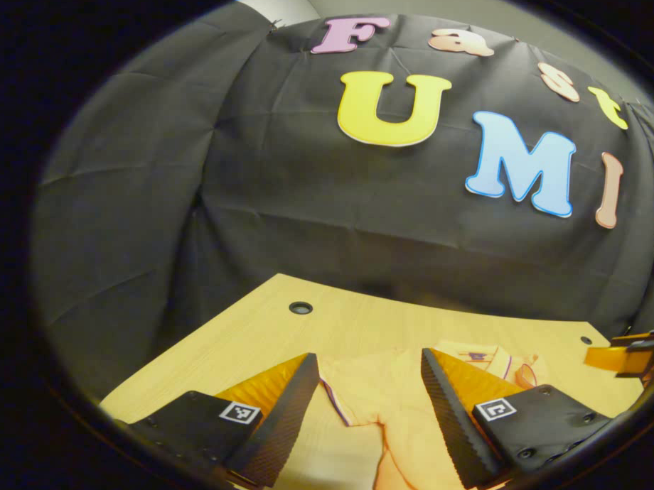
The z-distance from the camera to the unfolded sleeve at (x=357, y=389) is 285 millimetres.
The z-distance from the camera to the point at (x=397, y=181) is 607 millimetres.
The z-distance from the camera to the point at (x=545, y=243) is 442 millimetres.
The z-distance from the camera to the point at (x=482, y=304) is 556 millimetres.
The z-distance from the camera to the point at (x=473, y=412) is 52 millimetres.
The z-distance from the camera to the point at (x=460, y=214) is 558 millimetres.
